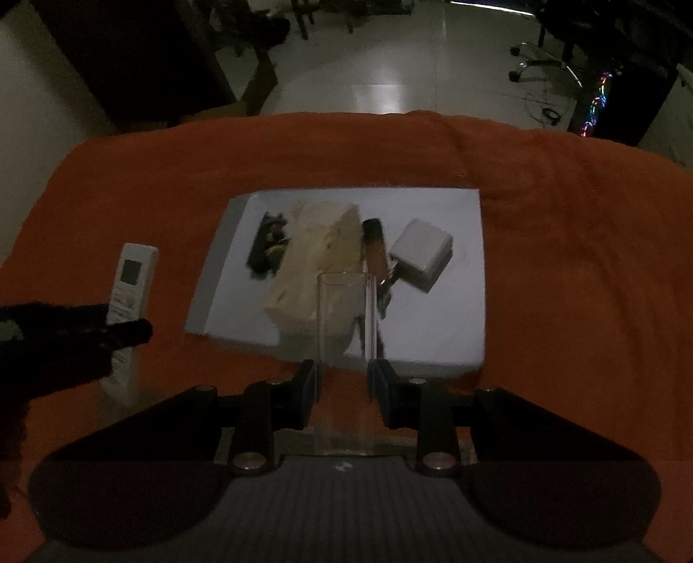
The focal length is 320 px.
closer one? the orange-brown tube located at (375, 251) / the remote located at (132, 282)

The remote

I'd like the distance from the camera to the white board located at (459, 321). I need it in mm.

356 mm

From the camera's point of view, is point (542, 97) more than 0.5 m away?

Yep

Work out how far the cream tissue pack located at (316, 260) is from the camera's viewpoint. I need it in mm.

328 mm

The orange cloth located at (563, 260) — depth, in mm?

381 mm

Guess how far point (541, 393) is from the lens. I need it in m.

0.326 m

